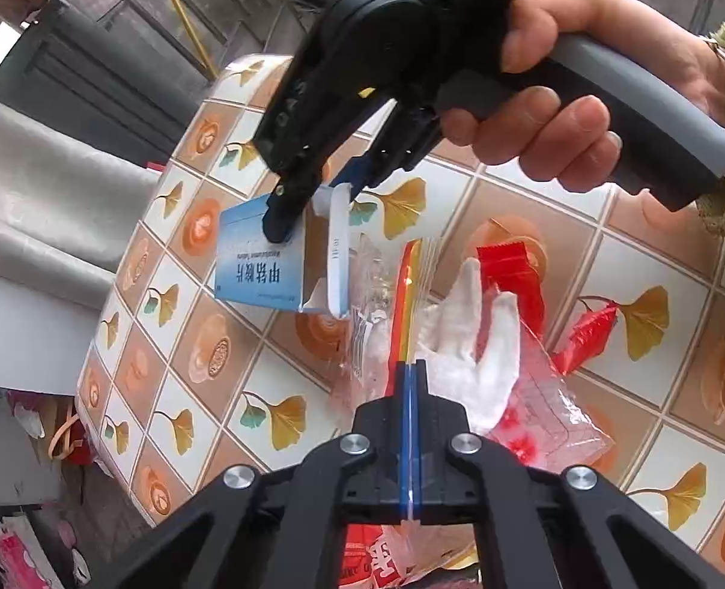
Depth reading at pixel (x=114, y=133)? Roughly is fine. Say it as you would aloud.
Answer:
Sixty-three centimetres.
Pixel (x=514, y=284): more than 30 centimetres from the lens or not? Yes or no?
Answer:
No.
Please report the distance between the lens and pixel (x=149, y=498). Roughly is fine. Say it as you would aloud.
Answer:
Thirty-four centimetres.
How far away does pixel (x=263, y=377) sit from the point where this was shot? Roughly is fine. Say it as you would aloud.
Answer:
Thirty centimetres.
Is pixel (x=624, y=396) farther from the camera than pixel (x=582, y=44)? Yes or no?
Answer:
Yes.
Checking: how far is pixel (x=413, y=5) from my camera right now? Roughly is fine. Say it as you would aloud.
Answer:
Nine centimetres.
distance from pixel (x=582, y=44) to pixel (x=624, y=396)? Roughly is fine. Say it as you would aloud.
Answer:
Twenty-one centimetres.
